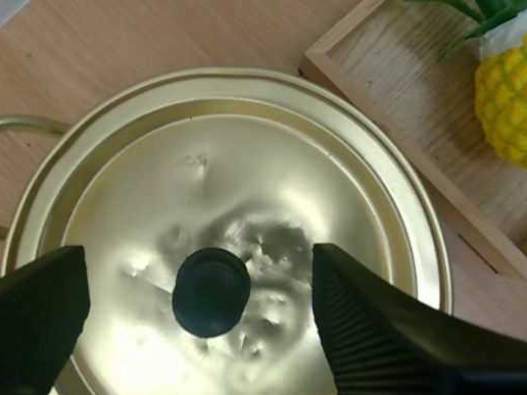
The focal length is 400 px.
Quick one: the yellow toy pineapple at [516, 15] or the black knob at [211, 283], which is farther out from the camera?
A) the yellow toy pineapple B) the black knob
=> A
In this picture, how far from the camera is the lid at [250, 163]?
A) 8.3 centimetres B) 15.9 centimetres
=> B
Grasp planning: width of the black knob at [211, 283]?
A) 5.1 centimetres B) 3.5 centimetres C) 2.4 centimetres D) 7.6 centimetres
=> C
